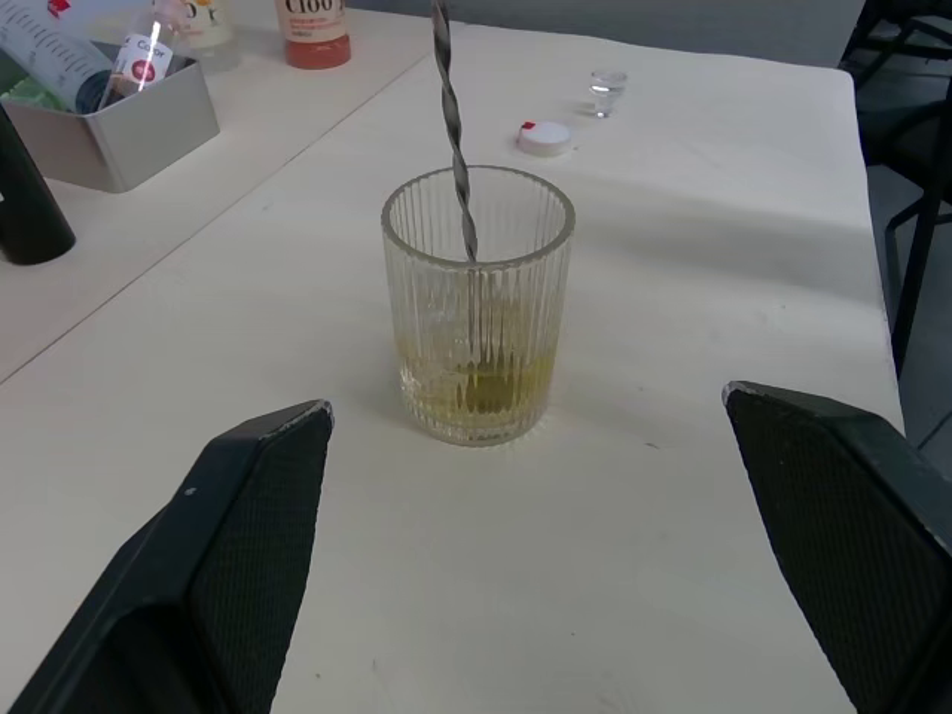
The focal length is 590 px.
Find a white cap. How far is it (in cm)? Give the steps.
Pixel: (540, 137)
Endpoints: (518, 139), (570, 139)
Apparent size = 570 - 518 = 52 px
Real size: about 3.9 cm
Depth = focal length * real size / apparent size = 590 * 3.9 / 52 = 44.2 cm
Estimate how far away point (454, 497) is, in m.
0.229
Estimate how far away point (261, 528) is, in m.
0.070
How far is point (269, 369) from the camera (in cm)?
27.8
